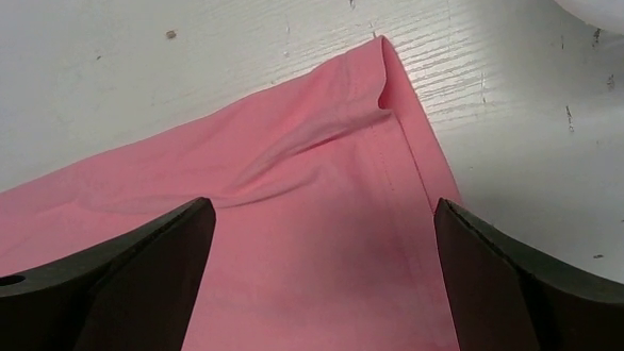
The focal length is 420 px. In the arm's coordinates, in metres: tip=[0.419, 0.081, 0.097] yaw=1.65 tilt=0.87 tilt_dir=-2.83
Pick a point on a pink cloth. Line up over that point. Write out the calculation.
Pink cloth: at (323, 172)
Where the gripper would land: (369, 186)
Gap right in the picture ~ -0.027 m
Gap up in the picture ~ 0.007 m
Picture right, in the arm's axes = (cos(yaw), sin(yaw)) = (cos(1.65), sin(1.65)) = (-0.079, 0.997)
Picture up, in the arm's axes = (-sin(yaw), cos(yaw)) = (-0.997, -0.079)
Move = gap right * picture right + gap up * picture up = -0.027 * (-0.079, 0.997) + 0.007 * (-0.997, -0.079) = (-0.005, -0.027) m
New position = tip + move = (0.419, 0.081) + (-0.005, -0.027) = (0.414, 0.054) m
Length of the move = sqrt((-0.005)**2 + (-0.027)**2) = 0.027 m
Already lined up (within 0.02 m)? 0.027 >= 0.02, so no
